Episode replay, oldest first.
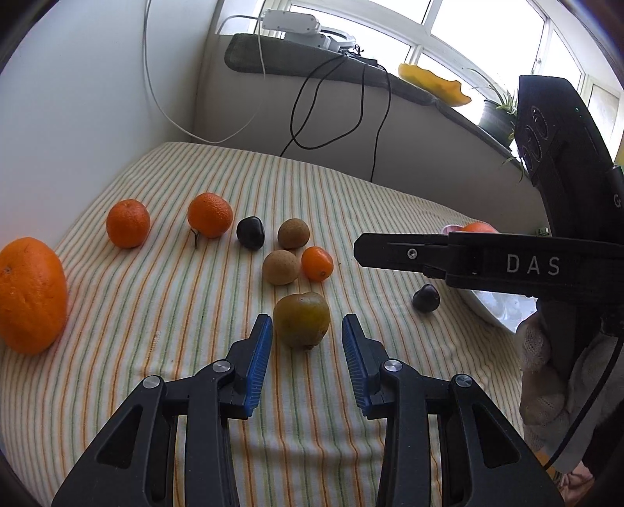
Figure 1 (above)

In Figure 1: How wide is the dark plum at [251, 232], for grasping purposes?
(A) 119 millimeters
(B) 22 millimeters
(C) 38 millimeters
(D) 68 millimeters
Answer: B
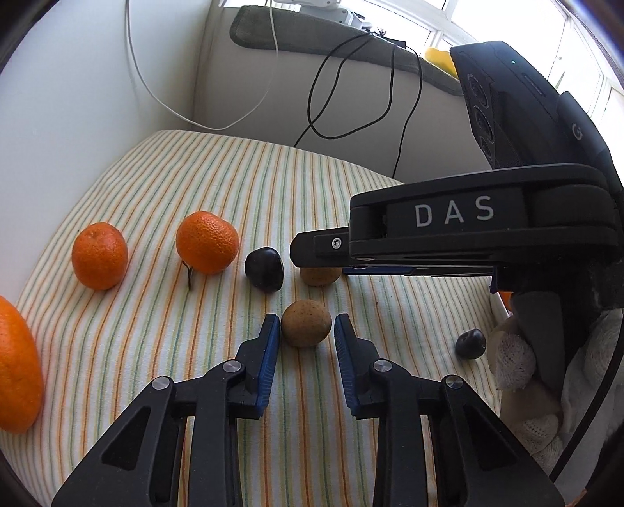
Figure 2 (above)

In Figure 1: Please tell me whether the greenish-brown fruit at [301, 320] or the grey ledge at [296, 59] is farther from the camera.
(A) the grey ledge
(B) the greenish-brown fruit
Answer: A
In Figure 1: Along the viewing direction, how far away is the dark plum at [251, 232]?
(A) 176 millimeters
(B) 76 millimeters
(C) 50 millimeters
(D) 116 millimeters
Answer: A
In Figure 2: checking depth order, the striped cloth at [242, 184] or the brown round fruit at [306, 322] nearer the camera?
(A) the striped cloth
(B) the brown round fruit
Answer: B
